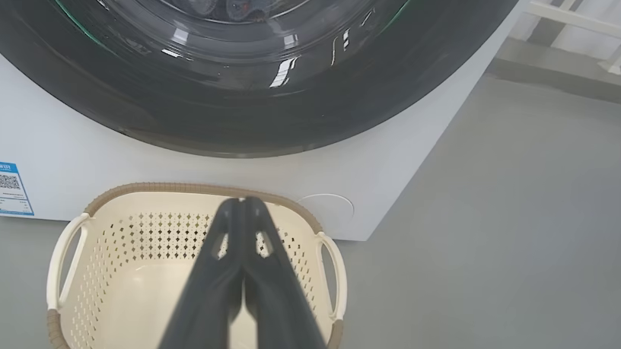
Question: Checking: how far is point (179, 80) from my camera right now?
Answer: About 322 mm from the camera.

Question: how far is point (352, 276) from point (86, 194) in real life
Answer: Around 394 mm, point to point.

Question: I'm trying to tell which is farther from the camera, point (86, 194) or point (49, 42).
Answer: Point (86, 194) is the more distant one.

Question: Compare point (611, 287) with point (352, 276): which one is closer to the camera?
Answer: Point (352, 276) is closer to the camera.

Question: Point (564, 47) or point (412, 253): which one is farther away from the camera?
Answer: Point (564, 47) is the more distant one.

